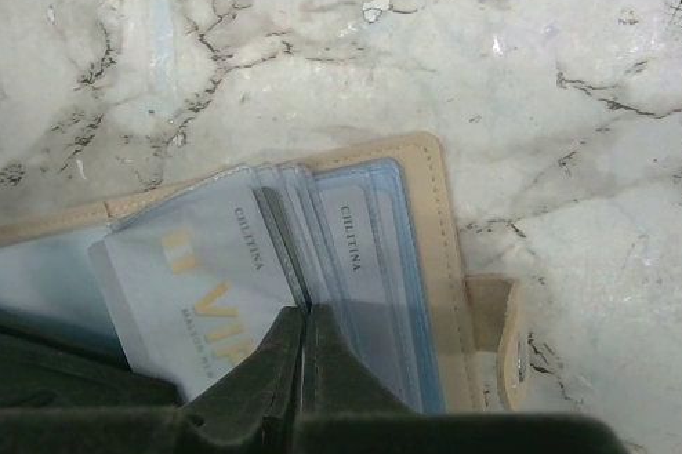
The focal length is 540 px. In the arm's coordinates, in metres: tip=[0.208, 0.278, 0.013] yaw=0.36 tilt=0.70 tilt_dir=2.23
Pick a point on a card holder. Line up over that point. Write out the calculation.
Card holder: pixel (463, 304)
Going straight down, the gripper lands at: (321, 304)
Gap right in the picture ≈ 0.041 m
Gap up in the picture ≈ 0.004 m
Picture right, in the arm's axes = (cos(yaw), sin(yaw)) = (cos(0.36), sin(0.36)) = (0.936, 0.352)
Picture up, in the arm's axes = (-sin(yaw), cos(yaw)) = (-0.352, 0.936)
Move = gap right * picture right + gap up * picture up = 0.041 * (0.936, 0.352) + 0.004 * (-0.352, 0.936) = (0.037, 0.018) m
Target = tip + move = (0.208, 0.278) + (0.037, 0.018) = (0.245, 0.296) m
Length of the move = sqrt(0.037^2 + 0.018^2) = 0.041 m
Lined up to begin with (within 0.02 m)? 0.041 >= 0.02, so no
